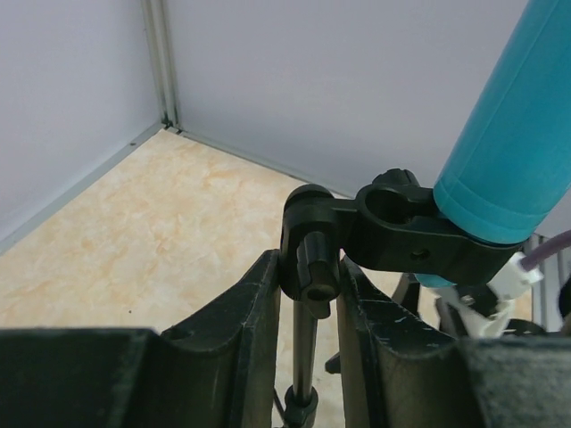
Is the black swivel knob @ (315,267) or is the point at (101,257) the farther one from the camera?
the point at (101,257)
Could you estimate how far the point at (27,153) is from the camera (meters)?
0.564 m
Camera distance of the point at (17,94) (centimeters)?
51.7 cm
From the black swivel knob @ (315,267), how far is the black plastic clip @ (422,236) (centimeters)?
3.2 cm
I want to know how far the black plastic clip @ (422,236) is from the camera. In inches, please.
4.2 in
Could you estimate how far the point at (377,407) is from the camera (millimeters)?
61 mm
